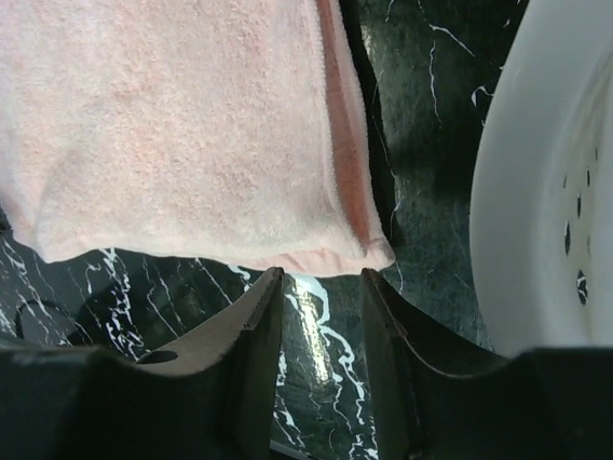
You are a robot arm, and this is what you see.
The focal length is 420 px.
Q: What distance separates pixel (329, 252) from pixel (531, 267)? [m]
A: around 0.13 m
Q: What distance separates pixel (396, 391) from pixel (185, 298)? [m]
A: around 0.24 m
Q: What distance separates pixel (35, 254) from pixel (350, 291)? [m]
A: around 0.31 m
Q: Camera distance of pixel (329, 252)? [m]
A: around 0.19 m
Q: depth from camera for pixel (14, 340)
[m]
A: around 0.55 m
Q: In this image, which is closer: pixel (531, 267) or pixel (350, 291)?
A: pixel (531, 267)
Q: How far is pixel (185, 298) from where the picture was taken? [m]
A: around 0.29 m
